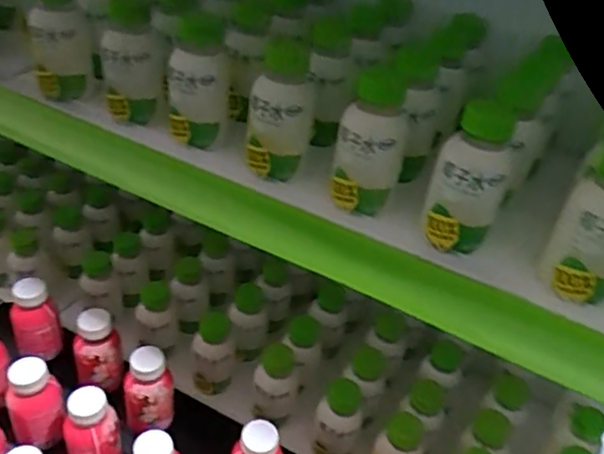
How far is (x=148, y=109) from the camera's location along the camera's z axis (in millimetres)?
625

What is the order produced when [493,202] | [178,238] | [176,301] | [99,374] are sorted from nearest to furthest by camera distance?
1. [493,202]
2. [99,374]
3. [176,301]
4. [178,238]

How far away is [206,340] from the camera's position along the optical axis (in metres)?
0.800

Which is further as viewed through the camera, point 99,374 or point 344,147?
point 99,374

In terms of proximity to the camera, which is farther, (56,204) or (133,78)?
(56,204)

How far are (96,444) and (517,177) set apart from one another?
0.528 metres

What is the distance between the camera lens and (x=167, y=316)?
820 mm

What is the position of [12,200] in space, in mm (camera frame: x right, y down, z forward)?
(-512, -47, 1019)

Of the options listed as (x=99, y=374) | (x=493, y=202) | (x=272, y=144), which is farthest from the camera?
(x=99, y=374)

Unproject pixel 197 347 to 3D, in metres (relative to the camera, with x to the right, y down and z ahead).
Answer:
(-0.146, 0.167, 0.802)

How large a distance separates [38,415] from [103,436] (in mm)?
104

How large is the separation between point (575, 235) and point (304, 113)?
25.3cm

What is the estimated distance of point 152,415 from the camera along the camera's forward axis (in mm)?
714

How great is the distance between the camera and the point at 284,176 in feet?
1.845

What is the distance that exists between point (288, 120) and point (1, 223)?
0.659 metres

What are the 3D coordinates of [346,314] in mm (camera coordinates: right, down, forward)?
(70, 136, 897)

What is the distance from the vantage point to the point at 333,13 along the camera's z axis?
2.353 ft

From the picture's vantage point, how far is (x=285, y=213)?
569mm

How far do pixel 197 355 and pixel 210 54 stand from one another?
1.368ft

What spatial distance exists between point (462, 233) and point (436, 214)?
2.7 centimetres

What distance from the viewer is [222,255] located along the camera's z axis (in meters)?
0.945

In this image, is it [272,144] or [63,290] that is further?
[63,290]

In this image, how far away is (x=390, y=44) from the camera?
67.0cm
